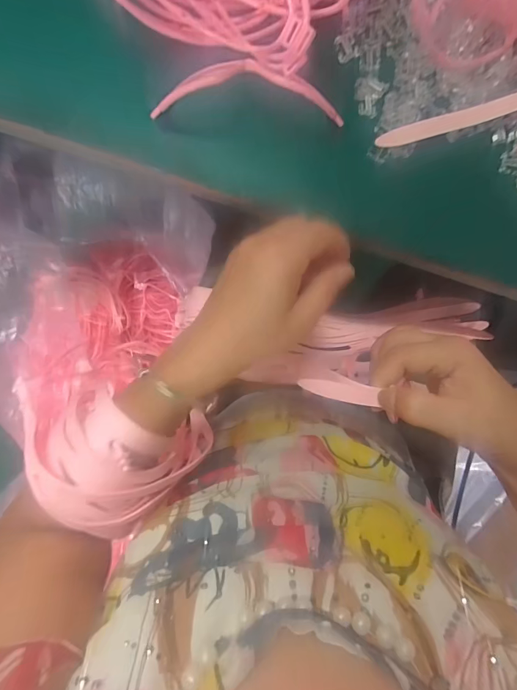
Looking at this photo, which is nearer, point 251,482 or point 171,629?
point 171,629

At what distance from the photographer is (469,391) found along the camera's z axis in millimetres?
222

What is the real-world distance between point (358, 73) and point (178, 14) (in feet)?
0.468

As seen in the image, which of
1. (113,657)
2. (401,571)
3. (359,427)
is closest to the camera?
(113,657)

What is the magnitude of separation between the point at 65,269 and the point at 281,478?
2.027 feet

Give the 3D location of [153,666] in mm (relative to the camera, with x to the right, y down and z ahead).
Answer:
(-47, 143, 163)

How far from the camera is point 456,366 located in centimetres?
23.0

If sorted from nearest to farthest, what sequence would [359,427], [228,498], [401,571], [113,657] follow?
1. [113,657]
2. [401,571]
3. [228,498]
4. [359,427]

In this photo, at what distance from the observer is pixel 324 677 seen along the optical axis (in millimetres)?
161

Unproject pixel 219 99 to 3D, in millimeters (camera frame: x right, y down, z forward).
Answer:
(-29, -181, 270)

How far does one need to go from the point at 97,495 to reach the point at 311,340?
0.318m

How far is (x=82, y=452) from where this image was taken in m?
0.241

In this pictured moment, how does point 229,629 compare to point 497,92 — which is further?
point 497,92

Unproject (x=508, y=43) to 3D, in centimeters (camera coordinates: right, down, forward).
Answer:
(19.2, -23.1, 28.1)

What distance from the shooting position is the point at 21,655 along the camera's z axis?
172 mm

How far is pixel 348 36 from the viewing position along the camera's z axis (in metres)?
0.293

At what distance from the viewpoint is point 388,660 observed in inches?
6.76

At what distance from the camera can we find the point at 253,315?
0.726 ft

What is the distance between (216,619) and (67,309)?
0.669 m

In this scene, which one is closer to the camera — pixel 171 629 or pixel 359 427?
pixel 171 629

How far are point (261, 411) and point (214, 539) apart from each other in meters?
0.162

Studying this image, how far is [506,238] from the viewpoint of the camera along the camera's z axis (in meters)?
0.321

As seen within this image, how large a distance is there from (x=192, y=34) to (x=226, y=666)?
1.296 feet
